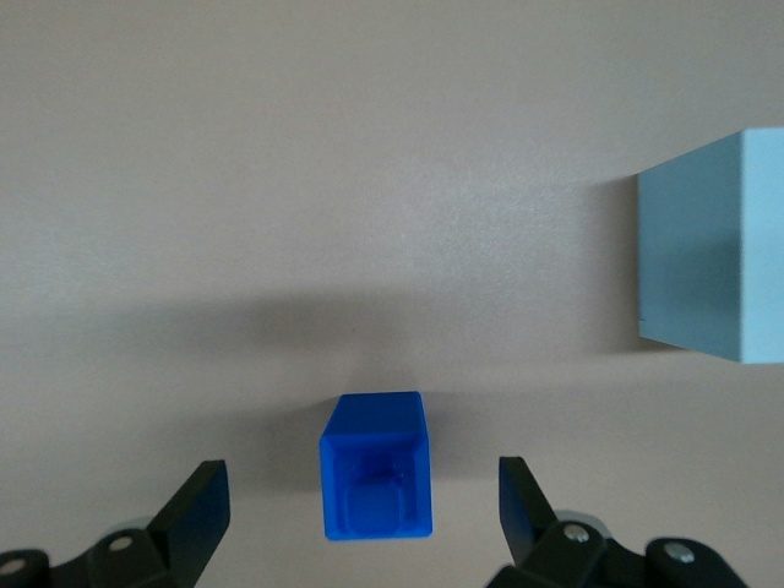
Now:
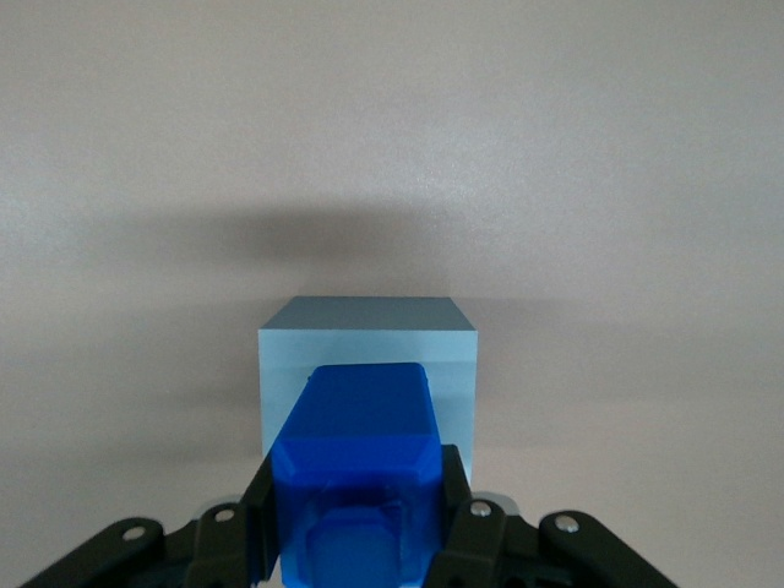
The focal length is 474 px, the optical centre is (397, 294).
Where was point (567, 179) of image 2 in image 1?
out of view
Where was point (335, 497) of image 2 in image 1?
moved
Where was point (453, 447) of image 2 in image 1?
on the gripper
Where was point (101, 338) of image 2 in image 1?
[430, 230]
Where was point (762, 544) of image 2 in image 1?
out of view
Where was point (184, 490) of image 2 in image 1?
[510, 400]
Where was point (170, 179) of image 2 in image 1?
[509, 62]
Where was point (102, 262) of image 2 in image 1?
[436, 150]
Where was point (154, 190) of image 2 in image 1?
[493, 74]
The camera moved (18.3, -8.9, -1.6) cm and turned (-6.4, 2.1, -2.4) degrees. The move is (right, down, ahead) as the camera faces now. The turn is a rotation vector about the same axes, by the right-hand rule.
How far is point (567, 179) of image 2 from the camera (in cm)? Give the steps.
In image 1: out of view, so can't triangulate
Depth by eye ≈ 26.7 cm
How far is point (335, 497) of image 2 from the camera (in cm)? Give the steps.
In image 1: it moved, so can't triangulate
Depth by eye ≈ 12.6 cm
